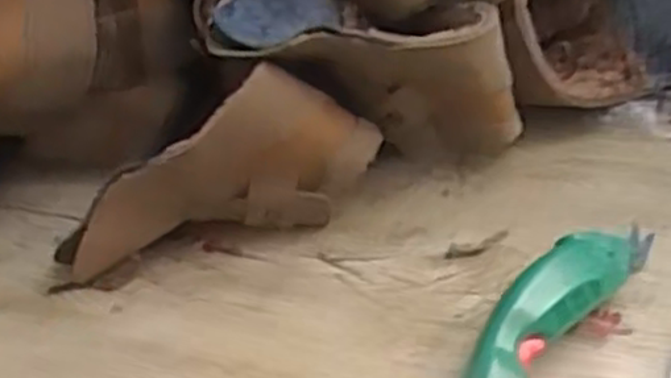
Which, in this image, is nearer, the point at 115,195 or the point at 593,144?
the point at 115,195

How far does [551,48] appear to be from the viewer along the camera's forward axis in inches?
32.59

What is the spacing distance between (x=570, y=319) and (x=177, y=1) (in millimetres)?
437

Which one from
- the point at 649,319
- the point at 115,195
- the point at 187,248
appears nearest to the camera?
the point at 649,319

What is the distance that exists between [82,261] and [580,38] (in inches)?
18.53

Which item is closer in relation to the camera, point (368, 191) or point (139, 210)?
point (139, 210)

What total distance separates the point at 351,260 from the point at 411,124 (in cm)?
13.2

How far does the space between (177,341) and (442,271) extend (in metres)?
0.19

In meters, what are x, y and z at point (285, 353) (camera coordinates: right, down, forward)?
(-0.033, 0.109, 0.608)

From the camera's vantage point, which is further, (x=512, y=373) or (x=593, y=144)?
(x=593, y=144)

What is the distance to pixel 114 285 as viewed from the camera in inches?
27.67

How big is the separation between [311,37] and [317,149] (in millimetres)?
80

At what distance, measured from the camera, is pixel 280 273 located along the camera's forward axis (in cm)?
67.9

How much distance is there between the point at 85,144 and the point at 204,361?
0.836 ft

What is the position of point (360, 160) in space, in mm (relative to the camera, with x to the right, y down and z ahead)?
(19, -21, 677)

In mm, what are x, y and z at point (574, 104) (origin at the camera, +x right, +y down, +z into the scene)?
(196, -69, 751)

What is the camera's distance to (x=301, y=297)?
0.66 m

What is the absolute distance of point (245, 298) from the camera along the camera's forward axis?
25.99 inches

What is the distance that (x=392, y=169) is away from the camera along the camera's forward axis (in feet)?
2.54

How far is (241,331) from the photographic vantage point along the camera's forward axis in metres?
0.63

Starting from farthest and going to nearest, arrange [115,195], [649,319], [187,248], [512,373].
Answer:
1. [187,248]
2. [115,195]
3. [649,319]
4. [512,373]

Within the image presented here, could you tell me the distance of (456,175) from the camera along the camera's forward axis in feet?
2.44

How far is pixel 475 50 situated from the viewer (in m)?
0.66
